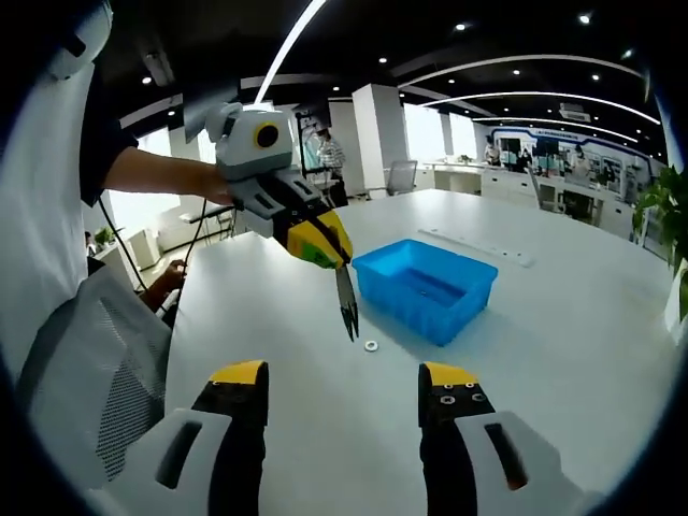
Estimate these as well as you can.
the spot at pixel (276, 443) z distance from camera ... 0.136 metres
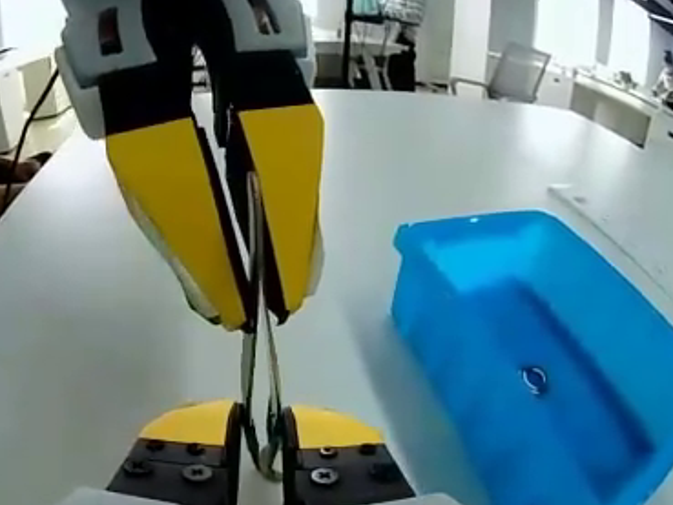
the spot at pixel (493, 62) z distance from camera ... 3.430 metres
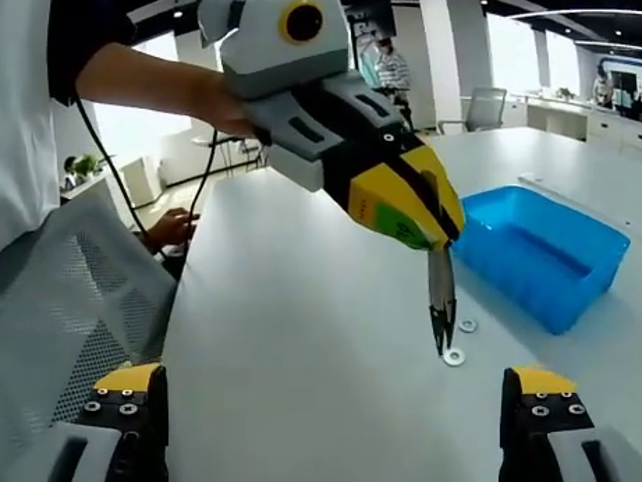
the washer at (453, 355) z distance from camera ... 0.179 metres
